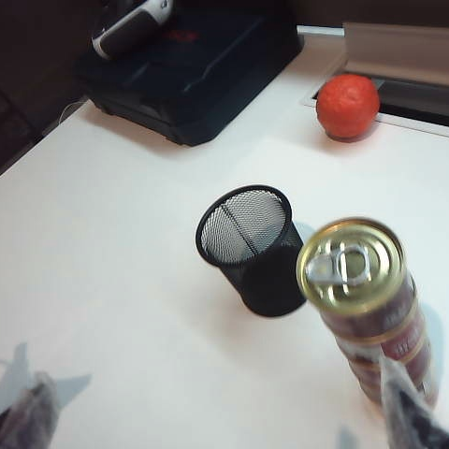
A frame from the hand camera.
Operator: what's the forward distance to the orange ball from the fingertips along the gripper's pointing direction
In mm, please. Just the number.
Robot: 423
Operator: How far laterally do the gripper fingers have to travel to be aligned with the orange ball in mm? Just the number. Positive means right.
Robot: 104
